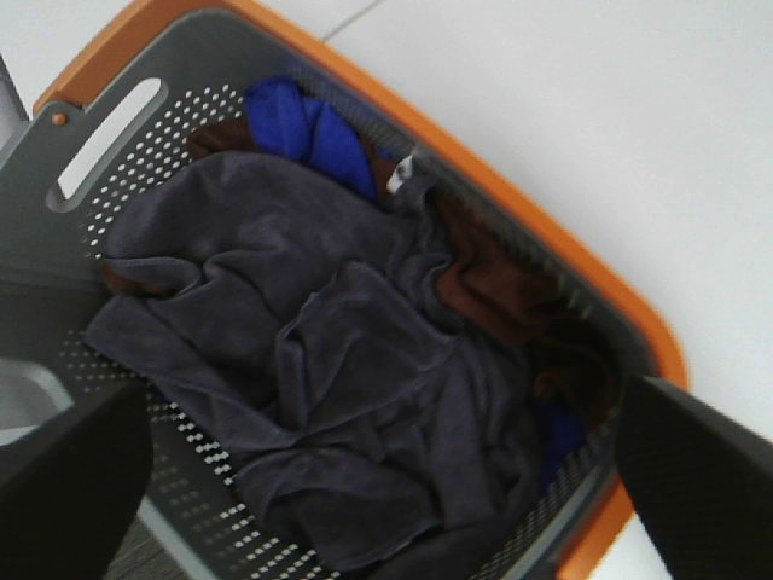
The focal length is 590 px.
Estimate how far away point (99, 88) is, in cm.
37.1
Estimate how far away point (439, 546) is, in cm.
35.8
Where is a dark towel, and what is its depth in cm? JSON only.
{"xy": [375, 423], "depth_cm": 41.5}
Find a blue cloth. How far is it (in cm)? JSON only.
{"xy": [294, 126], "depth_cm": 41.8}
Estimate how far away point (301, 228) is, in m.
0.444
